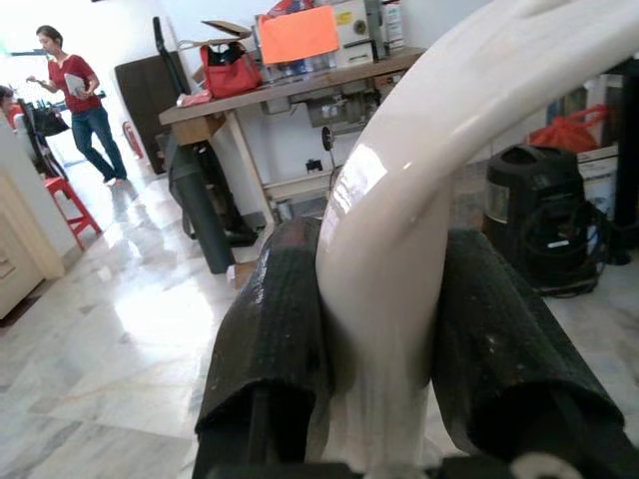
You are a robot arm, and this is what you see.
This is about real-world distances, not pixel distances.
d(pixel (344, 457), pixel (118, 422)): 1.298 m.
estimated depth of pixel (571, 197): 1.050 m.
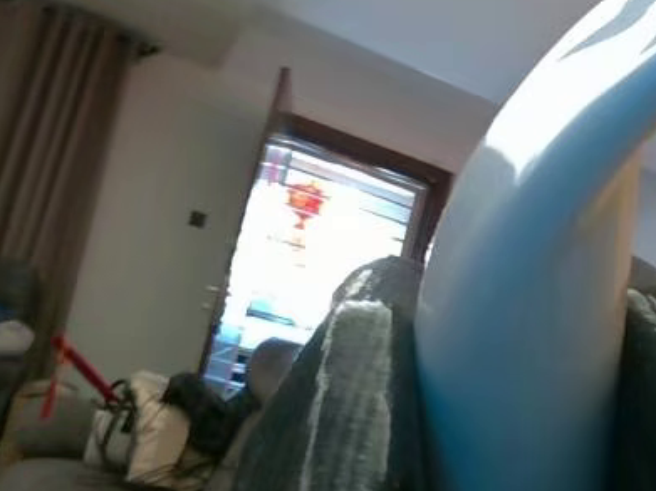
d(pixel (462, 394), pixel (433, 327)): 0.007 m.
estimated depth of pixel (462, 394): 0.064 m.
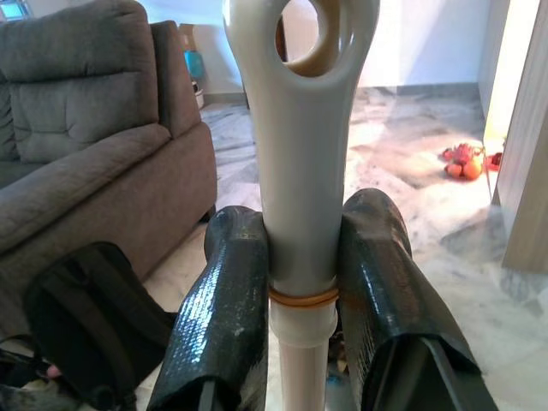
d(pixel (468, 297), pixel (518, 142)): 0.506 m.
estimated depth of pixel (518, 142): 1.084 m.
